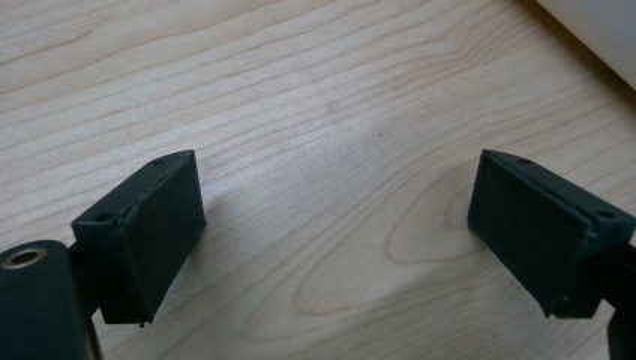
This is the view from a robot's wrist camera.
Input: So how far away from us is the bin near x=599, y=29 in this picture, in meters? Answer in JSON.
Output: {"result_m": 0.109}
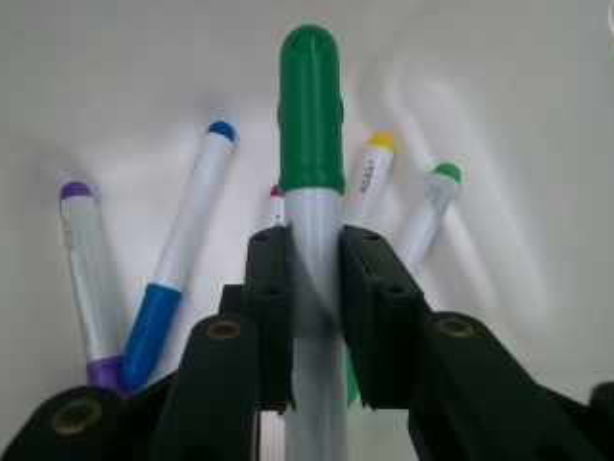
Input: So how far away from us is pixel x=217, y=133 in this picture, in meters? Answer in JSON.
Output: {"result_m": 0.208}
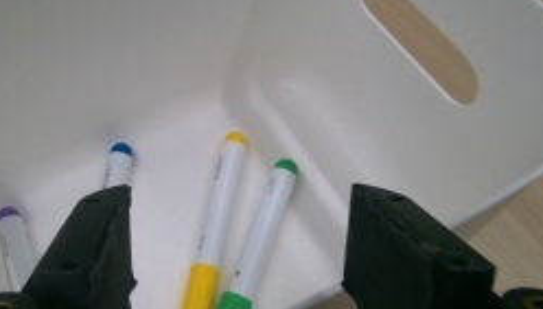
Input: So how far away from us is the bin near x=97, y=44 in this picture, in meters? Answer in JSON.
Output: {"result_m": 0.246}
